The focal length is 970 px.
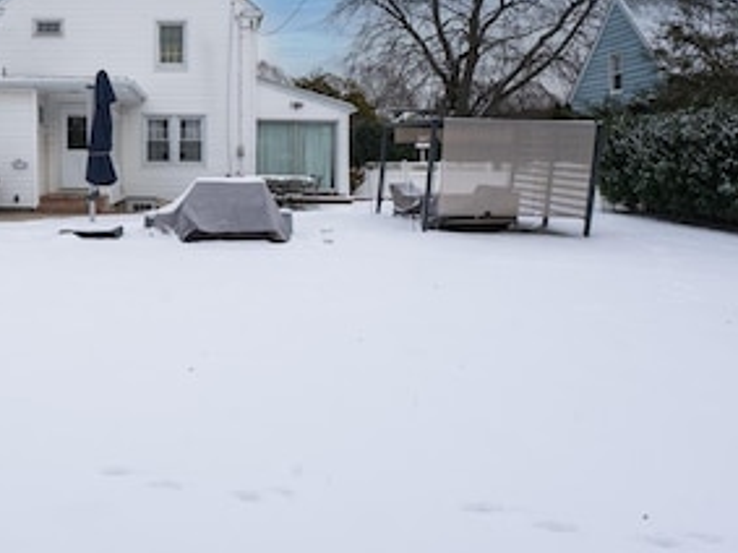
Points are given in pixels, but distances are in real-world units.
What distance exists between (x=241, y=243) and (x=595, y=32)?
937 inches

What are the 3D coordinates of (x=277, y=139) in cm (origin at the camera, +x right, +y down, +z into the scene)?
(-239, -360, 2539)

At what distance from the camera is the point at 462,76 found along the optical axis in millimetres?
32887

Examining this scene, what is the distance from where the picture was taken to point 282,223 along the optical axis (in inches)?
558

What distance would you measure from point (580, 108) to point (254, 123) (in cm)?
1441

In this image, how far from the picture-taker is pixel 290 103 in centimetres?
2501

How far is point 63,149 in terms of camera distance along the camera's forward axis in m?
21.7

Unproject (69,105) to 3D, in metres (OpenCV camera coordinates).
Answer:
(-6.88, -3.91, 21.48)

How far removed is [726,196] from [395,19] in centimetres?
1837

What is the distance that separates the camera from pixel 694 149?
17.5 meters

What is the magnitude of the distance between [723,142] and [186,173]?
38.9 feet

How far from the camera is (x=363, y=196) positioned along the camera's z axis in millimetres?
30530

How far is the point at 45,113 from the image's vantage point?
21107 mm

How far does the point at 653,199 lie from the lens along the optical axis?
19.7m

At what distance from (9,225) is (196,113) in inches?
300

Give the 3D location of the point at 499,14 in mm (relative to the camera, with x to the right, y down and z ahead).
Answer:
(4254, -8679, 32620)

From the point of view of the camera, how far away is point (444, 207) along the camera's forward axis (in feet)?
52.0
